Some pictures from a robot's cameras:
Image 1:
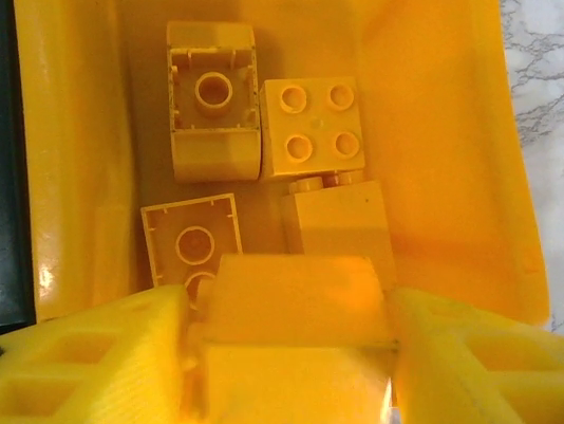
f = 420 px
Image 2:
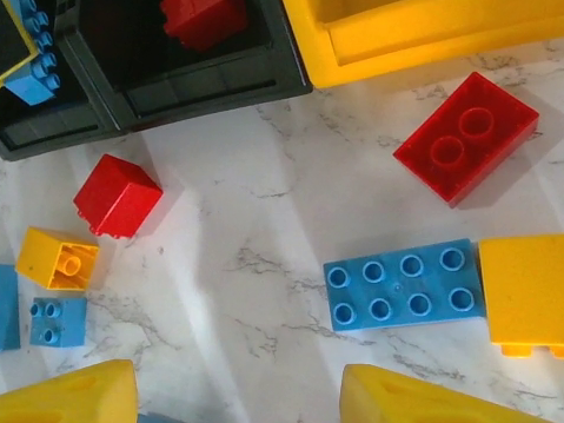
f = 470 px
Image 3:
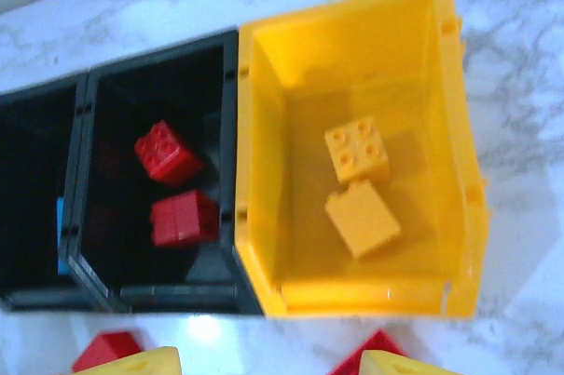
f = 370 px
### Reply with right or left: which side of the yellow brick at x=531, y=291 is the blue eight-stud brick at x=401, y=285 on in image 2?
left

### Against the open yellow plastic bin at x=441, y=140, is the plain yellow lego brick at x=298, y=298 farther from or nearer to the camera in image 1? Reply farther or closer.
closer

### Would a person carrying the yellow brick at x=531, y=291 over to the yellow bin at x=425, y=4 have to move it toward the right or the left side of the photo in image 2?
left

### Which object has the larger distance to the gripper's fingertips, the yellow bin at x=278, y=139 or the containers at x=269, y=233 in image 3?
yellow bin

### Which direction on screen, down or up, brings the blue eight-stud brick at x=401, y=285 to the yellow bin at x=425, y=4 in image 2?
up

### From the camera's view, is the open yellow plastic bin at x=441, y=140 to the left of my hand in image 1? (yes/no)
no

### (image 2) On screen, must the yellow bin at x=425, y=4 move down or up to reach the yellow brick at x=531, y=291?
down

